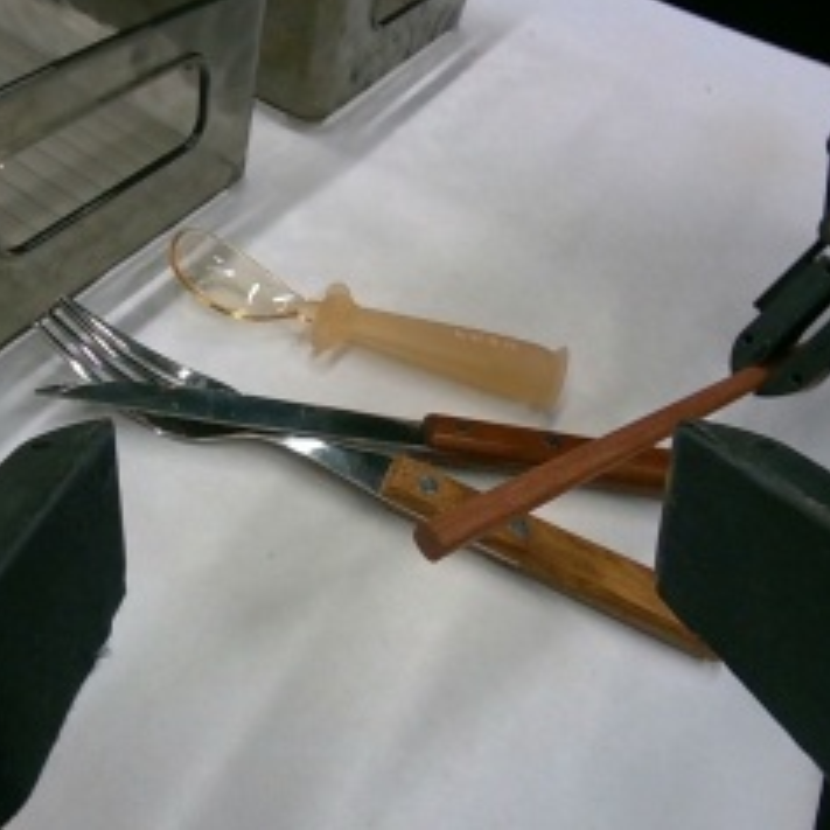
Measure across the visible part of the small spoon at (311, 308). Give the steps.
True span ≈ 13.3 cm
Edge pixels: (169, 262), (559, 389)
Apparent span = √((559 − 169)² + (389 − 262)²) = 410 px
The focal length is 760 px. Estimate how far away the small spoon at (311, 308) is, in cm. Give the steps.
Depth = focal length × true span / apparent span = 760 × 13.3 / 410 = 24.7 cm
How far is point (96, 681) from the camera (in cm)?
17.2
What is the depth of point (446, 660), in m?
0.189
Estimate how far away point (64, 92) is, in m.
0.184
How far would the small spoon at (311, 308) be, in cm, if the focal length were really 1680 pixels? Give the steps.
Depth = focal length × true span / apparent span = 1680 × 13.3 / 410 = 54.5 cm
